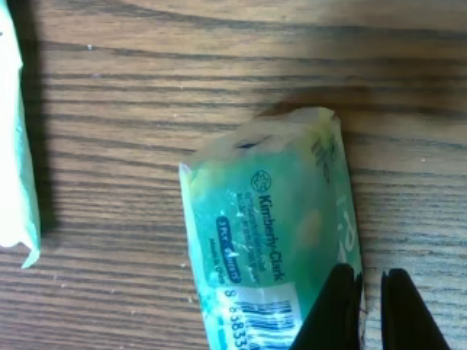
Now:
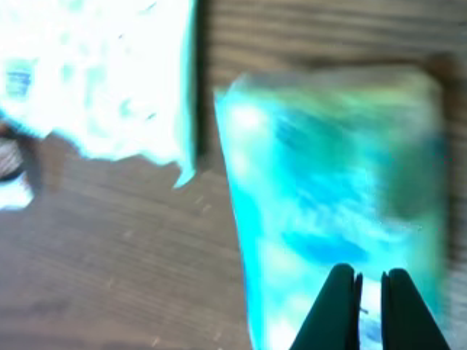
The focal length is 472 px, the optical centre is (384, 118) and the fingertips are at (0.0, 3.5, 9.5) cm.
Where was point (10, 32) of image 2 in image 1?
out of view
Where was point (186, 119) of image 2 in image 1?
[26, 198]
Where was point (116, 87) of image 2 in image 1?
out of view
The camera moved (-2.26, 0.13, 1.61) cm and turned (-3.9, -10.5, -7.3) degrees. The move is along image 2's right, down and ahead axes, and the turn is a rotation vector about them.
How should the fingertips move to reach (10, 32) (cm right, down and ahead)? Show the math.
In image 1: out of view, so can't triangulate
Depth ≈ 14.6 cm
Right of the camera = (x - centre x) × depth / focal length = (10 - 384) × 14.6 / 472 = -11.6 cm
Down from the camera = (y - centre y) × depth / focal length = (32 - 118) × 14.6 / 472 = -2.7 cm
Offset = (right, down, depth) - fingertips = (-11.6, -2.7, 14.6) - (0.0, 3.5, 9.5) = (-11.6, -6.2, 5.1) cm
Would closing now pinch that exact spot? no
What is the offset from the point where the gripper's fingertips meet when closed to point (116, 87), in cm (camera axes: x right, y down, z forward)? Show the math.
In image 1: out of view, so can't triangulate
Depth ≈ 14.2 cm
Right of the camera = (x - centre x) × depth / focal length = (116 - 384) × 14.2 / 472 = -8.1 cm
Down from the camera = (y - centre y) × depth / focal length = (87 - 118) × 14.2 / 472 = -0.9 cm
Offset = (right, down, depth) - fingertips = (-8.1, -0.9, 14.2) - (0.0, 3.5, 9.5) = (-8.1, -4.4, 4.7) cm
Would closing now pinch that exact spot? no
